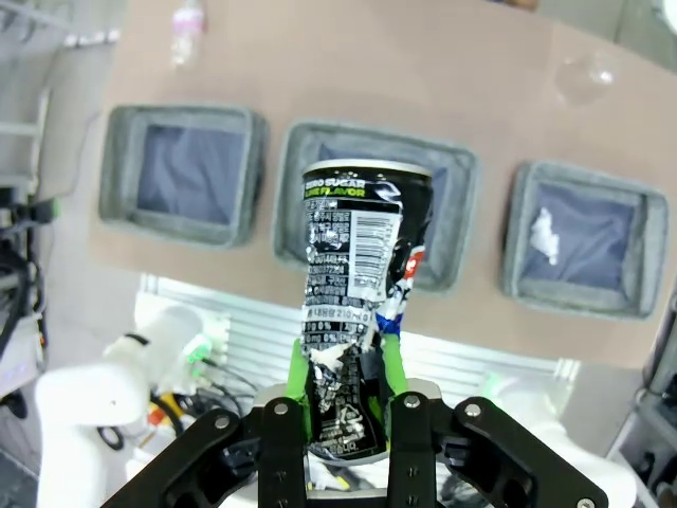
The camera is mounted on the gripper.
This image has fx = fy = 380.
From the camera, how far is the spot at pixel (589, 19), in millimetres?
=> 1180 millimetres.
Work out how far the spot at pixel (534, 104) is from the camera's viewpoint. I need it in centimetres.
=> Roughly 55.4 centimetres from the viewpoint.
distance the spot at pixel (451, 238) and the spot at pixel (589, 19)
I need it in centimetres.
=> That's roughly 150.2 centimetres.
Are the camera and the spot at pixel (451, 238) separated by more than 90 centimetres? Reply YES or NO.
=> NO.
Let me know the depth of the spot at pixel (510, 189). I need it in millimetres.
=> Around 586 millimetres.
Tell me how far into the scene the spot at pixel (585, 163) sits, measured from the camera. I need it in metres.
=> 0.558 metres or so.
